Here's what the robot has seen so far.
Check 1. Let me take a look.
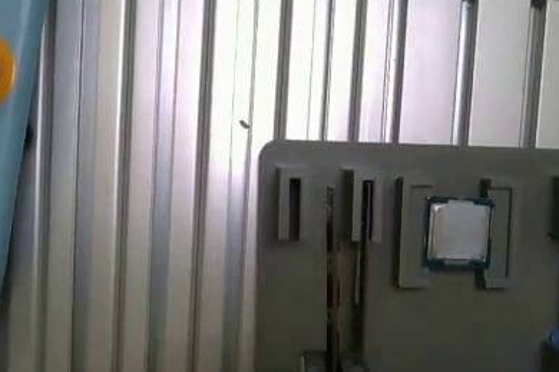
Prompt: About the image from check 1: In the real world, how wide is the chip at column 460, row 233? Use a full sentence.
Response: A grasp on the chip at column 460, row 233 requires a jaw opening of about 3.3 centimeters.

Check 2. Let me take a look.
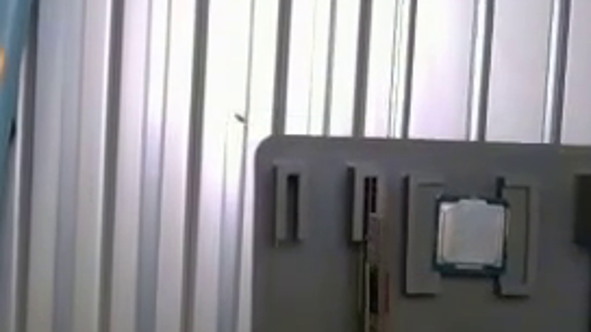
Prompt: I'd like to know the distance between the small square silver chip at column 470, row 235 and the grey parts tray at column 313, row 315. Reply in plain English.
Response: Straight-line distance, the small square silver chip at column 470, row 235 to the grey parts tray at column 313, row 315: 8.5 centimeters.

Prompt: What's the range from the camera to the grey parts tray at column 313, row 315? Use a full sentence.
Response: The grey parts tray at column 313, row 315 lies at roughly 42.2 centimeters from the camera.

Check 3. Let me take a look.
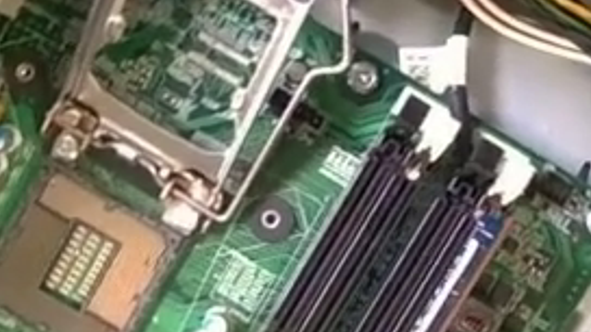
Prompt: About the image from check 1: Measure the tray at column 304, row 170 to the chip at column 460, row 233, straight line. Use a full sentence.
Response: Between the tray at column 304, row 170 and the chip at column 460, row 233, the distance is 9.0 centimeters.

